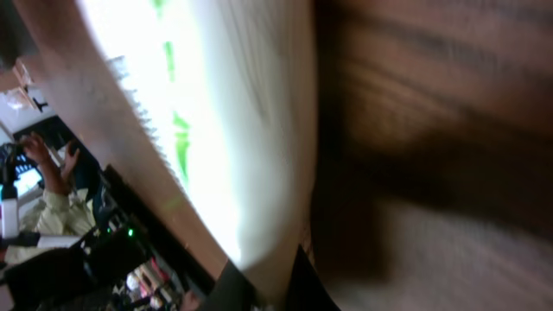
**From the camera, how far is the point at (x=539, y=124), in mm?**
54mm.

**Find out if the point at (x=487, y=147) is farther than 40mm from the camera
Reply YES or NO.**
YES.

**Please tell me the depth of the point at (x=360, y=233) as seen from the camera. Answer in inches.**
4.2in.

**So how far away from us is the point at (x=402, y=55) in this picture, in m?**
0.065m.

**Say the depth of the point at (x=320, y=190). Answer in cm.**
11.2cm.

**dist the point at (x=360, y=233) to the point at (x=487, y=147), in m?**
0.057m.

